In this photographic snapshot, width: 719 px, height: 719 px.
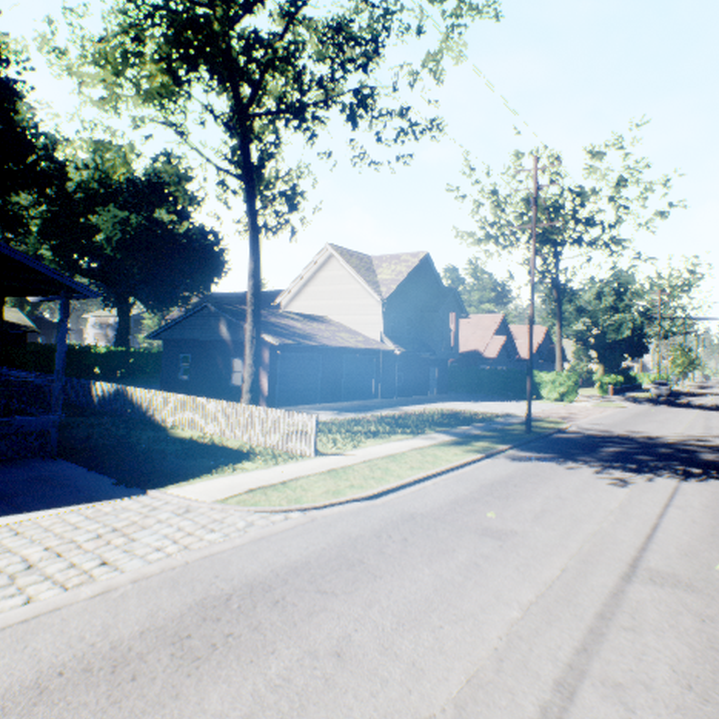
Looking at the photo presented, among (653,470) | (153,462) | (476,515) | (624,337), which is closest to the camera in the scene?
(476,515)

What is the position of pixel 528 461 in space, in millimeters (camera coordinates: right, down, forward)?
(5483, 3229, 15923)

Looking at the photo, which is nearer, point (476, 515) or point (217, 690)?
point (217, 690)

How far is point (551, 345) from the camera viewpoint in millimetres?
64287

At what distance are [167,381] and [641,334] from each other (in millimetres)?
48458

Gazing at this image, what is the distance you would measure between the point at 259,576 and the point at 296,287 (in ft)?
110

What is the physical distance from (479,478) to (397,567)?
6.35 meters

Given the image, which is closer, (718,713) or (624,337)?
(718,713)

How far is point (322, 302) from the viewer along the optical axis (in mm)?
37760

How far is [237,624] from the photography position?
6.06 meters

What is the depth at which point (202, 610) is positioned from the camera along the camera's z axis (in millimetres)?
6335

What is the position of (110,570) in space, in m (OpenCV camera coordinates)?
(-3.45, 2.90, 7.31)

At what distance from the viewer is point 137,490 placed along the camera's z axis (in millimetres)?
11249

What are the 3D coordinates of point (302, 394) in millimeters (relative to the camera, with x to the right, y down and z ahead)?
(-3200, 1940, 28687)

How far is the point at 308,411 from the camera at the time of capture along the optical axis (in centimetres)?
2595

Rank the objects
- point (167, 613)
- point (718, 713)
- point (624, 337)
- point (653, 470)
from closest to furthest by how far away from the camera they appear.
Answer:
1. point (718, 713)
2. point (167, 613)
3. point (653, 470)
4. point (624, 337)

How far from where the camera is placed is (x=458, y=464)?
47.8ft

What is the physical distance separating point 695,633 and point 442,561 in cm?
336

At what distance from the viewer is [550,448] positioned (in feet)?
59.9

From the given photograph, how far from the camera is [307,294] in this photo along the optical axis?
38.8 m

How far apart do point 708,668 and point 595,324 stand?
57927mm

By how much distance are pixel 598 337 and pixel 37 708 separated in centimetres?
5937

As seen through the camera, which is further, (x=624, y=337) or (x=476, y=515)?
(x=624, y=337)
